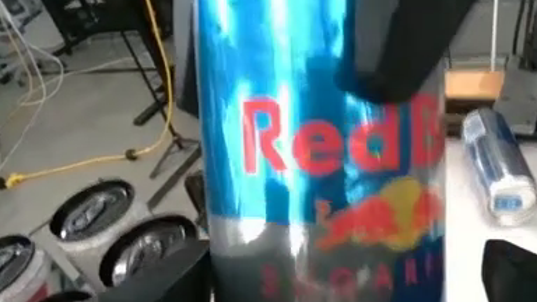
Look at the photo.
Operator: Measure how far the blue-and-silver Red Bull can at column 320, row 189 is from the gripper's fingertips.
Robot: around 3.7 cm
